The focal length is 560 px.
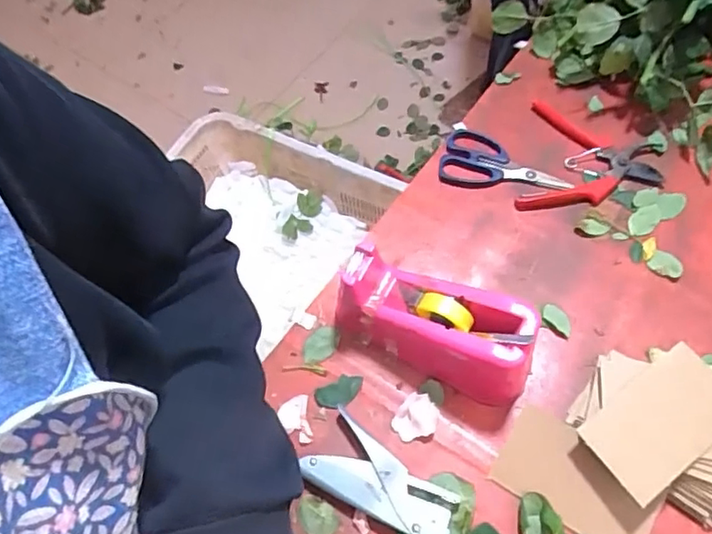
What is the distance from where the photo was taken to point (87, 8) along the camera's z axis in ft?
6.062

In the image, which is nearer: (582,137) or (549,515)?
(549,515)

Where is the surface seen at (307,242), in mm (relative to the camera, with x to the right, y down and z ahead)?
(-112, -60, 1331)

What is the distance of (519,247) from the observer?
0.619 metres

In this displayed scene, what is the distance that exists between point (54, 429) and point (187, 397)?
9.7cm

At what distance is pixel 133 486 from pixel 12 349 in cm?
10.6

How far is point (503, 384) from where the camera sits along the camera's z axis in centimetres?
54.8

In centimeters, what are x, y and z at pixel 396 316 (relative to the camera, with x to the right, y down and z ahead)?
(4.0, 4.7, 53.3)

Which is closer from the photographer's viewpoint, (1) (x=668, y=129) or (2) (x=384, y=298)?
(2) (x=384, y=298)

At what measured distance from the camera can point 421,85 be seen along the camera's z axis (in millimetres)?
1720

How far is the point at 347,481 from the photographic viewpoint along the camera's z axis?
0.518 m

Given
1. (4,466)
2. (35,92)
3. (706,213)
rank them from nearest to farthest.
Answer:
(4,466)
(35,92)
(706,213)

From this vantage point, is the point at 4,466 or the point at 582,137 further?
the point at 582,137

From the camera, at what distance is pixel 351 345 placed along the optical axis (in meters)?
0.588

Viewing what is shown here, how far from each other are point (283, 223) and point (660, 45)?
908 mm

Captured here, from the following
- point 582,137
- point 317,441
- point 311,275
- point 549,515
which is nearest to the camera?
point 549,515

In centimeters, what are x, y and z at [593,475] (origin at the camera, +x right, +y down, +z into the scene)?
(21.7, 19.0, 50.3)

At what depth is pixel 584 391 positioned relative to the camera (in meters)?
0.541

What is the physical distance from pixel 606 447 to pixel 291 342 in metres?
0.323

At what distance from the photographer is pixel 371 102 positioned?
1.673 meters

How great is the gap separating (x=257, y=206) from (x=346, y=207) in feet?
0.713

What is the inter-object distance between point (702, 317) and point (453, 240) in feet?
0.909

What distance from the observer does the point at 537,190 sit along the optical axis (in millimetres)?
653
